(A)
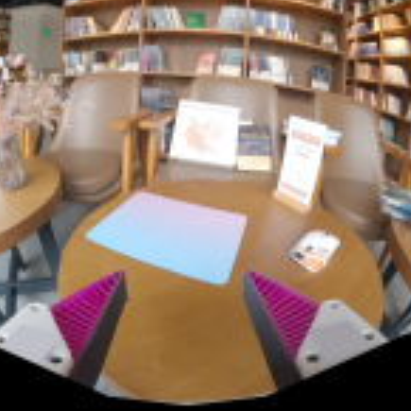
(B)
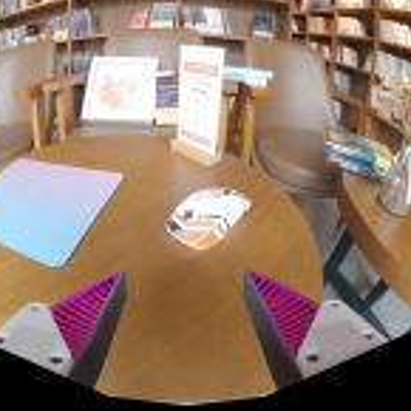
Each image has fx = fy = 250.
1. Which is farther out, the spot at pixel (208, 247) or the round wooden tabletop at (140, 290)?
spot at pixel (208, 247)
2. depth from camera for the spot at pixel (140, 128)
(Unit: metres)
0.832
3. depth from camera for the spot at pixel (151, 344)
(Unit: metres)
0.191
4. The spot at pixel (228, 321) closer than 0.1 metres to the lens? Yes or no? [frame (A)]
No.
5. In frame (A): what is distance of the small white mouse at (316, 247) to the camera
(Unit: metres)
0.399
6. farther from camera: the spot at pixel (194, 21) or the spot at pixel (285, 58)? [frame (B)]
spot at pixel (194, 21)
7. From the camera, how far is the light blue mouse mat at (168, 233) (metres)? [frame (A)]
0.455
